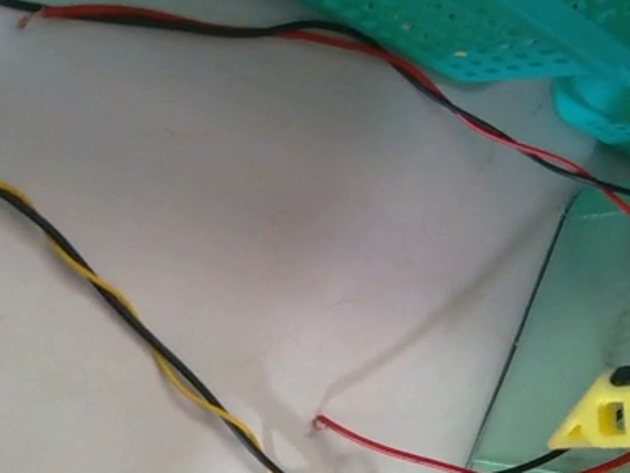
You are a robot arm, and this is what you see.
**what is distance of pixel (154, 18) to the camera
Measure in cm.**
About 24.7 centimetres.

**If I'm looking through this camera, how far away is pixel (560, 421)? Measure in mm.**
About 283 millimetres.

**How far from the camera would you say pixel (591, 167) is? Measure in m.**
Pixel (591, 167) sits about 0.407 metres away.

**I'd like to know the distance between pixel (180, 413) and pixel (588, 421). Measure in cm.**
About 14.3 centimetres.

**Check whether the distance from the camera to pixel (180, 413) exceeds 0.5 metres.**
Nope.

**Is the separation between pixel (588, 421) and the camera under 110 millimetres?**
Nope.

